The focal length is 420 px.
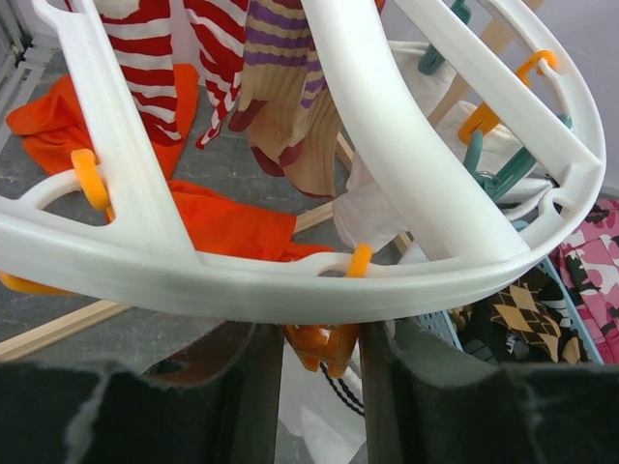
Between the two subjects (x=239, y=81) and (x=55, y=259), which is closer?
(x=55, y=259)

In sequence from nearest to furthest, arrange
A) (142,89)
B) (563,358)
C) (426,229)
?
1. (426,229)
2. (142,89)
3. (563,358)

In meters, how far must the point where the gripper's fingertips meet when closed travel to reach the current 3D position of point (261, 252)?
0.412

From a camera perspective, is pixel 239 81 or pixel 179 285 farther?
pixel 239 81

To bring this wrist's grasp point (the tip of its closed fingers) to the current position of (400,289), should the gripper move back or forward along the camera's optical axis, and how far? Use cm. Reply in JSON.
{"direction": "back", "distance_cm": 5.6}

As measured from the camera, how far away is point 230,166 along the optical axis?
646mm

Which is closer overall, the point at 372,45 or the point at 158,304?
the point at 158,304

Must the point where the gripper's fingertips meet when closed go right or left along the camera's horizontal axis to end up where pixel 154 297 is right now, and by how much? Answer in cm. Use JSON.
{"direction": "left", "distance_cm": 3.4}

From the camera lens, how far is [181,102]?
65.1cm

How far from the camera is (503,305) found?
561 millimetres

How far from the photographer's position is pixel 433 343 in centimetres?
8.7

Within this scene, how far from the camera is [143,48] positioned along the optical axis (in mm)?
348

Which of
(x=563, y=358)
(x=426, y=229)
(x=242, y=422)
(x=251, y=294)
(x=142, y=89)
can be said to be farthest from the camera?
(x=563, y=358)

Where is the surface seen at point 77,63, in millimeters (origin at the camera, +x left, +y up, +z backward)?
(58, 43, -107)

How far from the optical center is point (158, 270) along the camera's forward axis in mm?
78

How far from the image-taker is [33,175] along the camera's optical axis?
1.877 feet

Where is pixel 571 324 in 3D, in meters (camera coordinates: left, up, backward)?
(-0.378, -0.133, -0.583)

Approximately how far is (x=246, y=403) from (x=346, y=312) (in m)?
0.033

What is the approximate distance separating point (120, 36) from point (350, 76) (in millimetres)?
285

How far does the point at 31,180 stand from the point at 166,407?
64.1 cm

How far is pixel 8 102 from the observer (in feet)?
2.054

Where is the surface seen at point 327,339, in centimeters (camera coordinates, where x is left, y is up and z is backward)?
(-0.5, -2.9, -11.3)

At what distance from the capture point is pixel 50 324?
0.467 meters

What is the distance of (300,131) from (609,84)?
541mm

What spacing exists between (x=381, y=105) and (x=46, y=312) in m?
0.526

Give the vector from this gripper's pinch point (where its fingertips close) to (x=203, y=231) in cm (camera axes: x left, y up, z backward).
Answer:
(13.9, 2.0, -39.0)

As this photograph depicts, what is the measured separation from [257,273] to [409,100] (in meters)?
0.077
